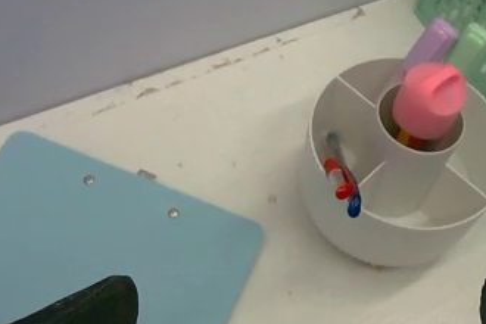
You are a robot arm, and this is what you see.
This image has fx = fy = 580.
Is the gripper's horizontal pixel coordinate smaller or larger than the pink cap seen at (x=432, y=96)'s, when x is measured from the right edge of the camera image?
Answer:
larger
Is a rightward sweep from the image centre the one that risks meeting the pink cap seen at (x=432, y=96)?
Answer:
yes
